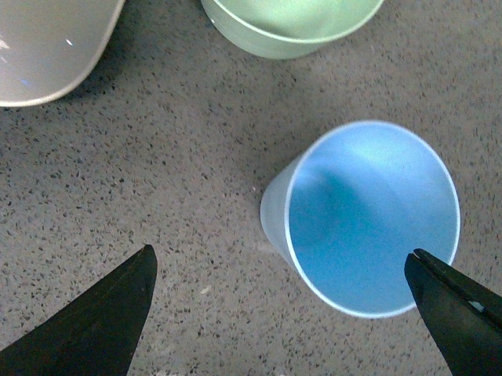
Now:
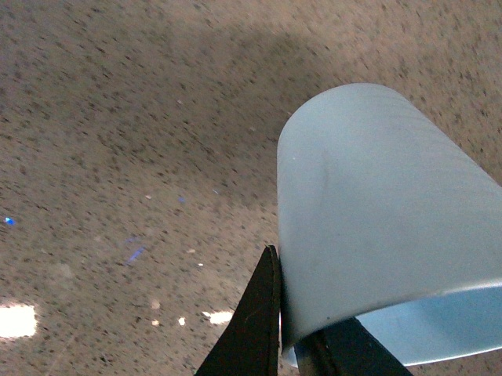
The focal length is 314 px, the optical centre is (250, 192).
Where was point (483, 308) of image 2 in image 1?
out of view
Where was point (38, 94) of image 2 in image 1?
[246, 303]
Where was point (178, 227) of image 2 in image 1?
out of view
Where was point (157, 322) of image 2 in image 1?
out of view
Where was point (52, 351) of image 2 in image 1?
out of view
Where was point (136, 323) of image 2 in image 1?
out of view
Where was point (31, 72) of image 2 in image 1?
[245, 286]
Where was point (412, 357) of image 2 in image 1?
out of view
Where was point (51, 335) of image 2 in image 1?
out of view
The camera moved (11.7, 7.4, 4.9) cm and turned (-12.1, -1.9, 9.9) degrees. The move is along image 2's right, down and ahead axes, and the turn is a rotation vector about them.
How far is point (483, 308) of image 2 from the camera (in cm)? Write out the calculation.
Match in image 1: out of view, so can't triangulate
Depth ≈ 10.6 cm
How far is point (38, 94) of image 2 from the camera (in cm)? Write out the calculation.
Match in image 1: (246, 303)
Lens distortion: small
With the camera's turn undone = (246, 303) rotated by (12.1, 1.9, -9.9) degrees = (269, 231)
Parallax in x = 269 - 38 = 231 px
Pixels from centre = 269 - 250 = 19 px
Depth = (focal length · move right - pixels from centre · move ahead) / parallax = (314 · 11.7 - 19 · 4.9) / 231 = (3673.8 - 93.1) / 231 = 3580.7 / 231 = 15.5 cm
